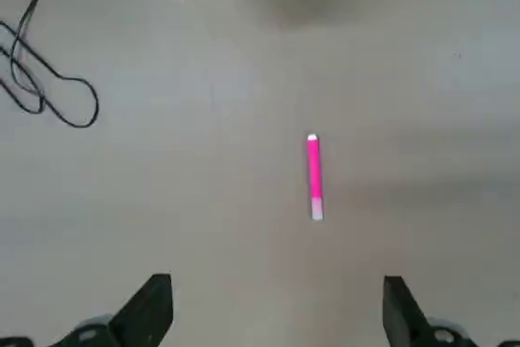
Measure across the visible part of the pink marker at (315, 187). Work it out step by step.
True span ≈ 13.5 cm
Endpoints: (312, 134), (318, 219)
Apparent span = √((318 − 312)² + (219 − 134)²) = 85 px
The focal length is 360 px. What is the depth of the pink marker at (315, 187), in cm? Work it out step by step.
Depth = focal length × true span / apparent span = 360 × 13.5 / 85 = 57.2 cm
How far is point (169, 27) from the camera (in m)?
0.541
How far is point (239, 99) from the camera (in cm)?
55.4
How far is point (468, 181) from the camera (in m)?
0.561
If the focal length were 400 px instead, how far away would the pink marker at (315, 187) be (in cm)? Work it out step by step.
Depth = focal length × true span / apparent span = 400 × 13.5 / 85 = 63.5 cm
